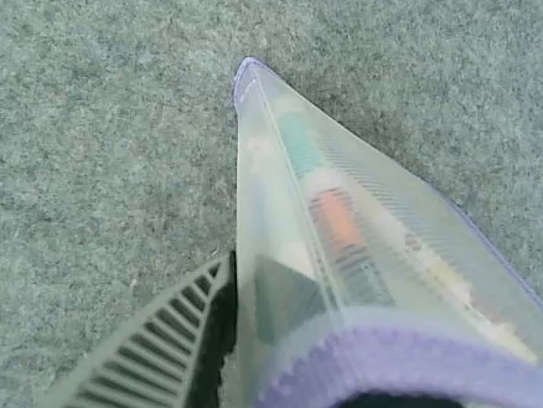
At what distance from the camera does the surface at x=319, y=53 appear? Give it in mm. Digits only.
283
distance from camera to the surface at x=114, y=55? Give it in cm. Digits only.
24.9
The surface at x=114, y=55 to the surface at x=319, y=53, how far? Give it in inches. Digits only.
4.0
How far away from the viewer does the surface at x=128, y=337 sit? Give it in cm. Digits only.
10.0
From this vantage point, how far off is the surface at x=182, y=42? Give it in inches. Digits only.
10.2
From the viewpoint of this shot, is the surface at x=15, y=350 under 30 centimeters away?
yes
